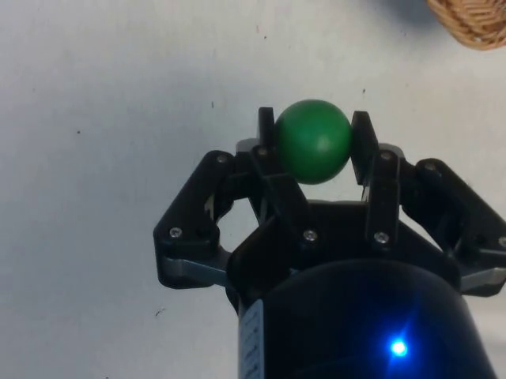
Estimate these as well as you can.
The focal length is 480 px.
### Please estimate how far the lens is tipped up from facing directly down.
33 deg

